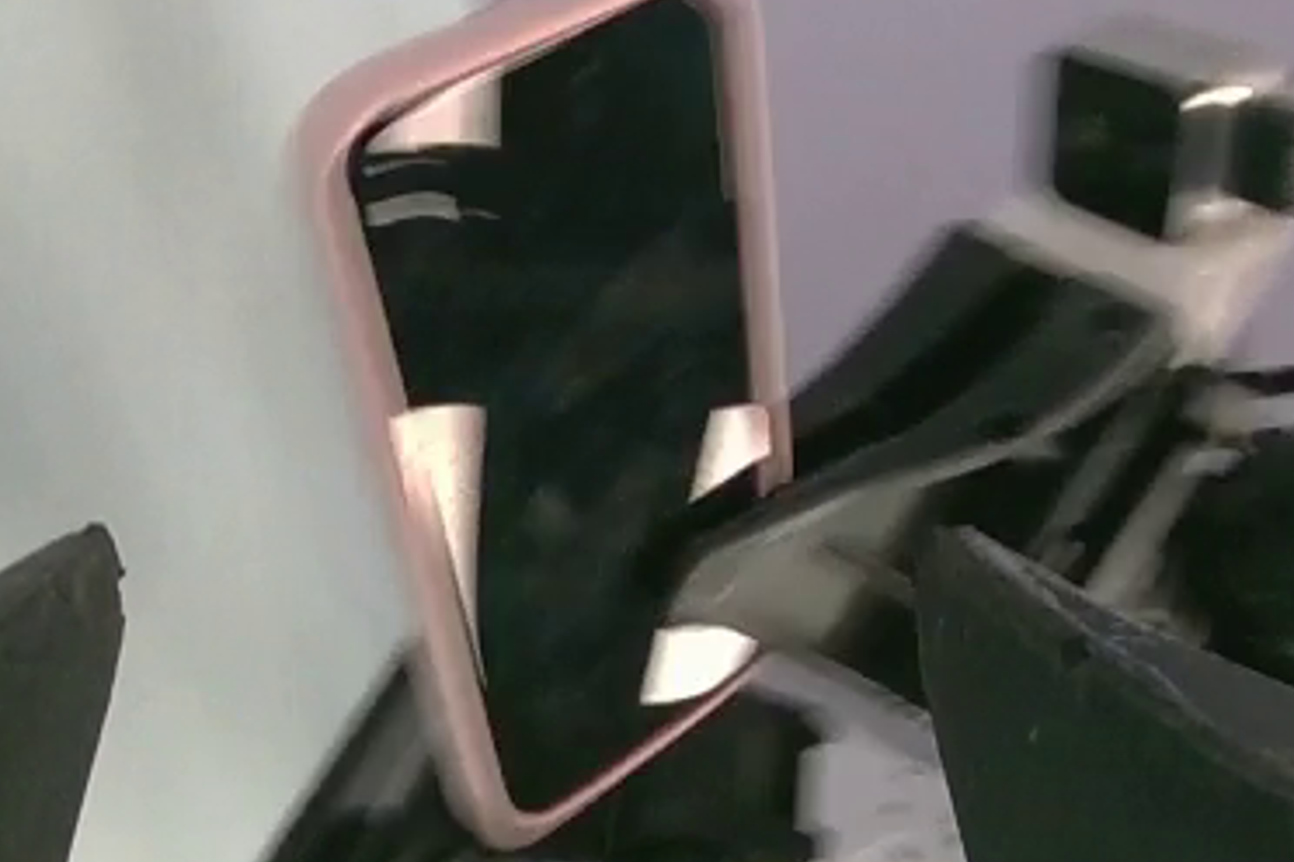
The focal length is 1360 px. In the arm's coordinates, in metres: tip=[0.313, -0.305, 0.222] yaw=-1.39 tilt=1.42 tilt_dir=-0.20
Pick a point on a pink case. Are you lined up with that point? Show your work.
Pink case: pixel (540, 19)
Going straight down, the gripper lands: left of the image
Gap right in the image ≈ 0.015 m
Gap up in the image ≈ 0.075 m
Image right, in the arm's axes = (cos(yaw), sin(yaw)) = (cos(-1.39), sin(-1.39)) = (0.180, -0.984)
Image up, in the arm's axes = (-sin(yaw), cos(yaw)) = (0.984, 0.180)
Move = gap right * image right + gap up * image up = 0.015 * (0.180, -0.984) + 0.075 * (0.984, 0.180) = (0.076, -0.001) m
Goal = tip + move = (0.313, -0.305) + (0.076, -0.001) = (0.389, -0.306) m
Distance to move = sqrt(0.076^2 + (-0.001)^2) = 0.076 m
Lined up (within 0.02 m)? 0.076 >= 0.02, so no
